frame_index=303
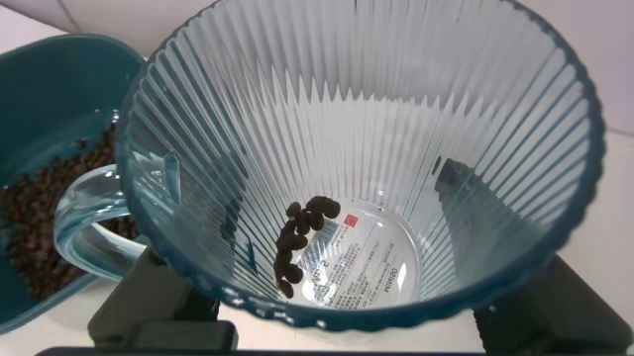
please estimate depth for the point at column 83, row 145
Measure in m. 0.318 metres
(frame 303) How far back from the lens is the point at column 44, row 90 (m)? 0.287 metres
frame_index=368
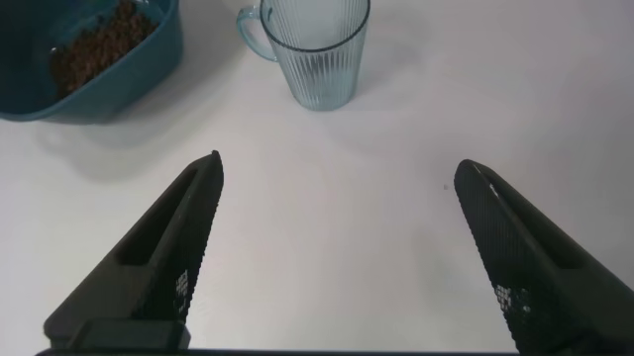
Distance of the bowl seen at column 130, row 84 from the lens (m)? 0.310 metres
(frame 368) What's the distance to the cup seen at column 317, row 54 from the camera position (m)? 0.234 metres
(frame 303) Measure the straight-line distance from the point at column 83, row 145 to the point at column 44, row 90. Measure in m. 0.058 metres
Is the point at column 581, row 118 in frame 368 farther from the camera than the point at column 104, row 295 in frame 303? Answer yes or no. Yes
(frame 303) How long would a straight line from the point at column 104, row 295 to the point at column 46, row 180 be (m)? 0.128 metres
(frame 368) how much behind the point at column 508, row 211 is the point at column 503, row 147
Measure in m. 0.217 metres
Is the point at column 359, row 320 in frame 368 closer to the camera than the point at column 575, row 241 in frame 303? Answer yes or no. Yes
